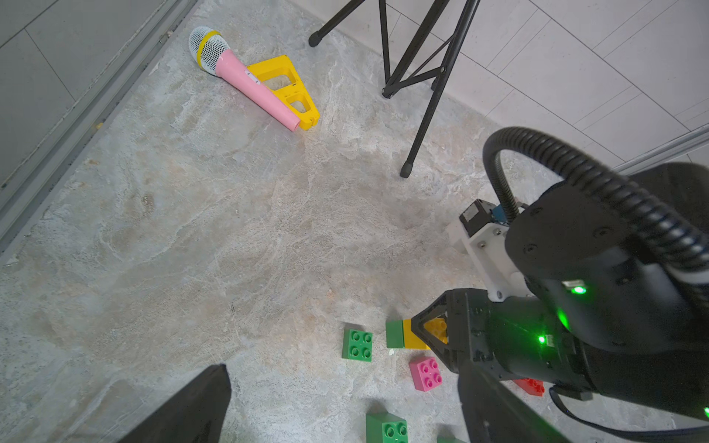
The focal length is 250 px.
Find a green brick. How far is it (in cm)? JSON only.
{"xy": [358, 339], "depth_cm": 30.2}
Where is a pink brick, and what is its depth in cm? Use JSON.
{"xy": [424, 368], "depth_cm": 32.4}
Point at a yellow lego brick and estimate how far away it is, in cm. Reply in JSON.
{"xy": [412, 342], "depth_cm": 29.6}
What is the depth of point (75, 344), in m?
0.22
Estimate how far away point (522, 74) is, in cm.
55.8
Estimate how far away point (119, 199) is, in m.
0.27
